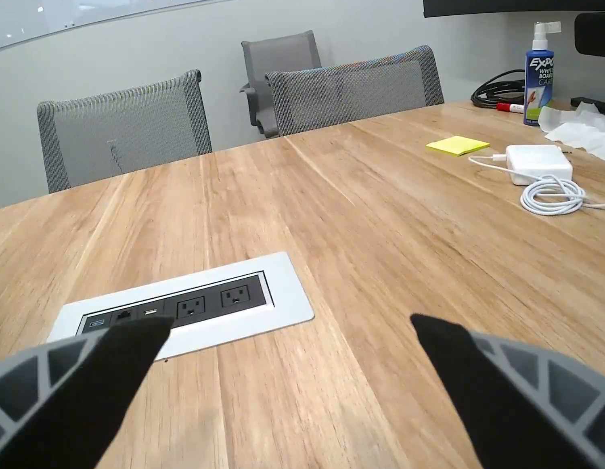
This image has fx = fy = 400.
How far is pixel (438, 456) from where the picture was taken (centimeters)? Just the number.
21.3
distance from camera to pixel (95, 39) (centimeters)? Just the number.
209.9
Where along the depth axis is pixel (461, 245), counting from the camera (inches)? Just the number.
15.7
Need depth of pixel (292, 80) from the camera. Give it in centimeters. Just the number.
91.1
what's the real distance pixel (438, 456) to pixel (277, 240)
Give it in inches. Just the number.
11.6
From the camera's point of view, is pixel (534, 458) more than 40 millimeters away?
yes
